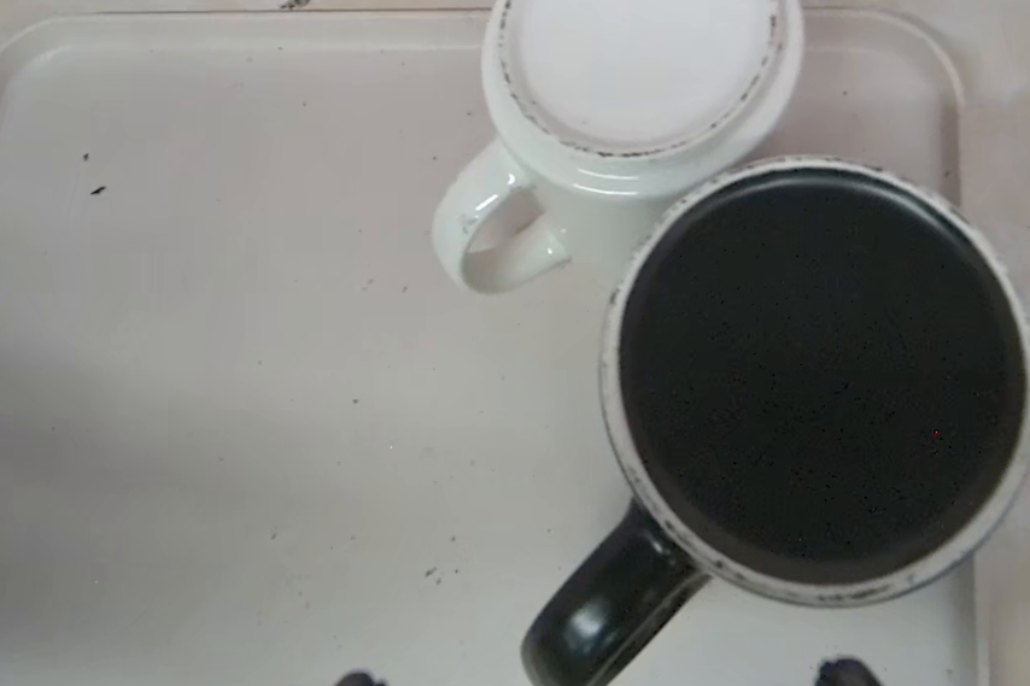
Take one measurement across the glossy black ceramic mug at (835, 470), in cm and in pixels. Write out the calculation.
Physical size ≈ 7.1 cm
Edges: (603, 411), (1002, 513)
Apparent size = √((1002 − 603)² + (513 − 411)²) = 412 px
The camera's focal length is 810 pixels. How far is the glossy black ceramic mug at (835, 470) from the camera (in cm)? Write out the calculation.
Distance from the camera = focal length × physical size ÷ apparent size = 810 × 7.1 ÷ 412 = 14.0 cm
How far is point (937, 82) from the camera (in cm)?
26.4
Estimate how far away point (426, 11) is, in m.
0.30
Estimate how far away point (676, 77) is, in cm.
19.5
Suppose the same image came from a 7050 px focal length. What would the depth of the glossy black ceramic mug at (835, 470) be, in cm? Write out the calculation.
Distance from the camera = focal length × physical size ÷ apparent size = 7050 × 7.1 ÷ 412 = 121.5 cm
